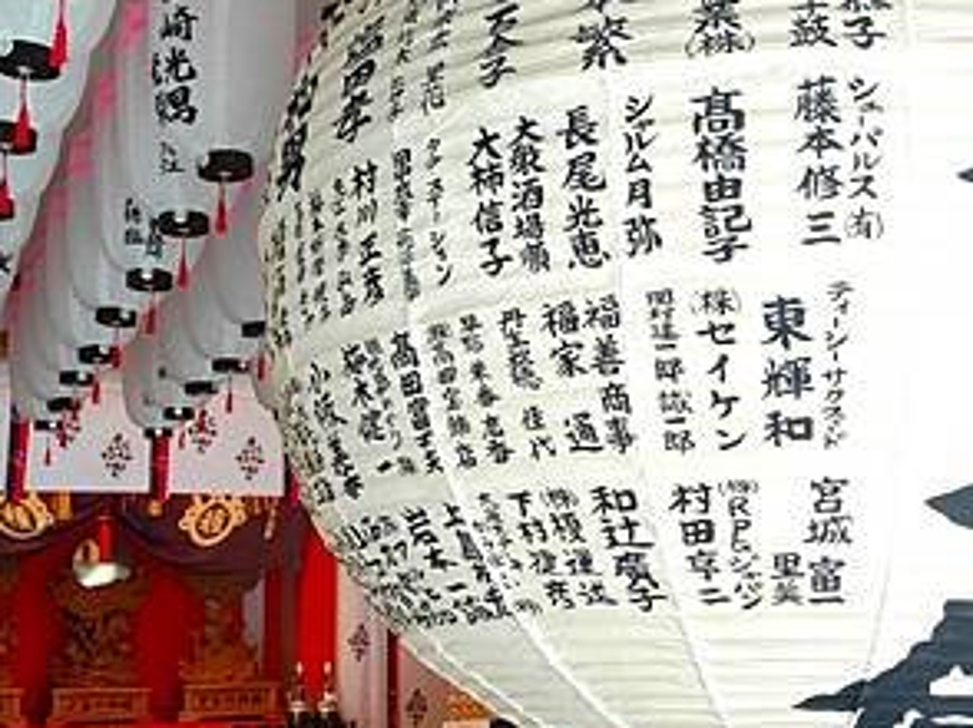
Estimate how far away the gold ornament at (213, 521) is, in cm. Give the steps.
Edges: (177, 520), (248, 520)
Actual size: about 32.0 cm
Size in the image = 248 - 177 = 71 px
Focal length: about 1540 px
Distance from the camera = focal length * actual size / size in the image = 1540 * 32.0 / 71 = 694.1 cm
